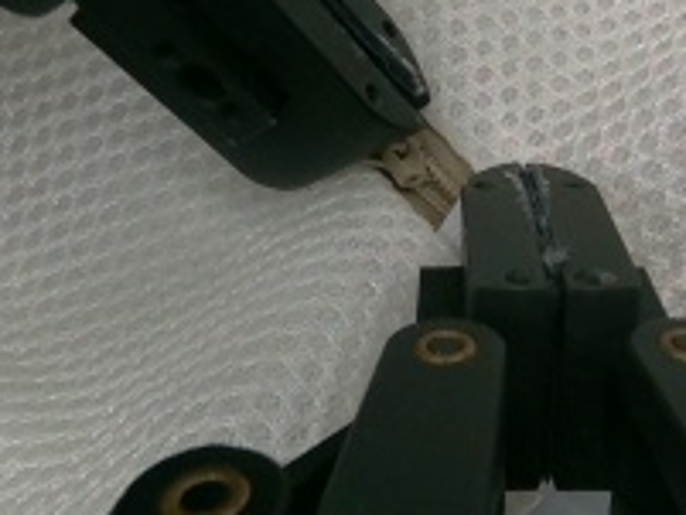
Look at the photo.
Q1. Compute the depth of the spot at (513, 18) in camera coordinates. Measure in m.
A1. 0.115 m

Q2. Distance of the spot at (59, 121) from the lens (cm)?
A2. 12.1 cm

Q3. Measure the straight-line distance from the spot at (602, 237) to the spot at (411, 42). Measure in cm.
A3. 5.7 cm

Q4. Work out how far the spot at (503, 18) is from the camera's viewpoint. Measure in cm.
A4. 11.5 cm

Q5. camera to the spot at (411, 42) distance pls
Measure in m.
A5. 0.119 m

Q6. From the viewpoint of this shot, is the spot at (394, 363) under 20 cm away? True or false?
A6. True

